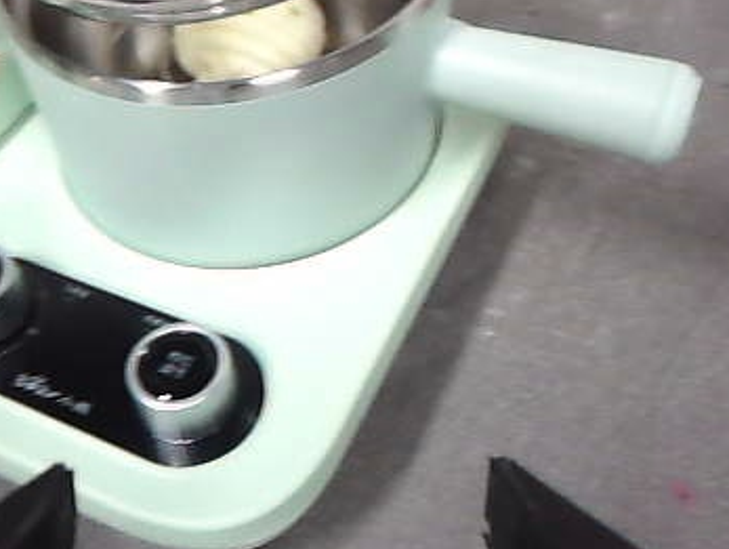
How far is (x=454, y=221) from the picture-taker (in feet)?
1.19

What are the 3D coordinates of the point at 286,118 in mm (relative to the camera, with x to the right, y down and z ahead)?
(-23, -47, 285)

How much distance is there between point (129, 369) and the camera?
0.952ft

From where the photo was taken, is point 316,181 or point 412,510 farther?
point 412,510

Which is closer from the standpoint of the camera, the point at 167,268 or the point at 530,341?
the point at 167,268

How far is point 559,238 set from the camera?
0.41 m

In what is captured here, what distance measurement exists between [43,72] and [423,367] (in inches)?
7.09

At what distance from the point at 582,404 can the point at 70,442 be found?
18.7cm

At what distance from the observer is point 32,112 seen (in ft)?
1.28

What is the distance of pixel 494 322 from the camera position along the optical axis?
0.39m

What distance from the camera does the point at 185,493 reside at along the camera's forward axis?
0.28 metres

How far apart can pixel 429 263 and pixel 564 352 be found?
2.82 inches

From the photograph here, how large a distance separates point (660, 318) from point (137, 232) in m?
0.21

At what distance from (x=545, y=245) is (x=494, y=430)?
0.09 metres

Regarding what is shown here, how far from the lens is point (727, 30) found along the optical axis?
49.5 cm

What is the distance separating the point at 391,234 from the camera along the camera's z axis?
0.35 meters

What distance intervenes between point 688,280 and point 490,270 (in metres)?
0.08

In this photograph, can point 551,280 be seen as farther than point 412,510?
Yes

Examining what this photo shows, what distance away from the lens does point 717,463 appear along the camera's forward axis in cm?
34.8

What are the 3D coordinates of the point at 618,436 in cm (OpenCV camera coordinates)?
(9.1, 5.9, 35.5)

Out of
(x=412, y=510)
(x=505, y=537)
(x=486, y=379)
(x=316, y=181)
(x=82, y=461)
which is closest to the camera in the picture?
(x=505, y=537)

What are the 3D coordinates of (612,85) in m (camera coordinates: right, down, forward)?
(0.075, -0.058, 0.298)

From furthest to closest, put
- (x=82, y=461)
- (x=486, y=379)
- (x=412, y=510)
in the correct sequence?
(x=486, y=379) → (x=412, y=510) → (x=82, y=461)
